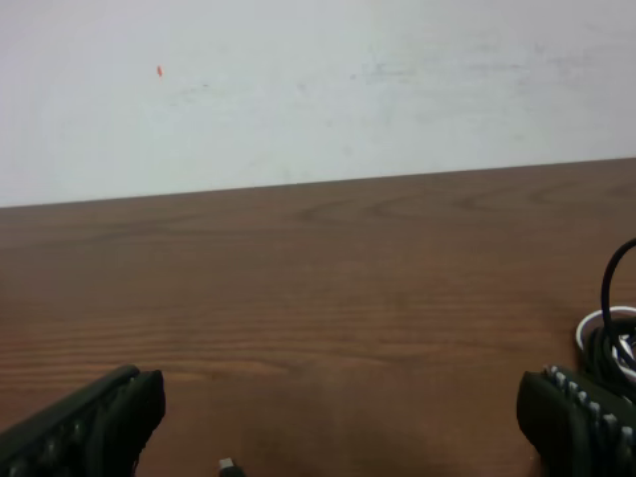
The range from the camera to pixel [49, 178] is 60.8 cm.
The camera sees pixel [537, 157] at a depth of 58.8 cm.
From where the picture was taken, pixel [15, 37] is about 51.8 cm away.
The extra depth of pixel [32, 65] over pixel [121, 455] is 44.7 cm.
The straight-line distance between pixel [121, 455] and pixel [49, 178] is 63.0 cm.
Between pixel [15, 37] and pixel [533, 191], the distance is 64.9 cm.
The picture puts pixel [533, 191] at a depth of 52.9 cm.
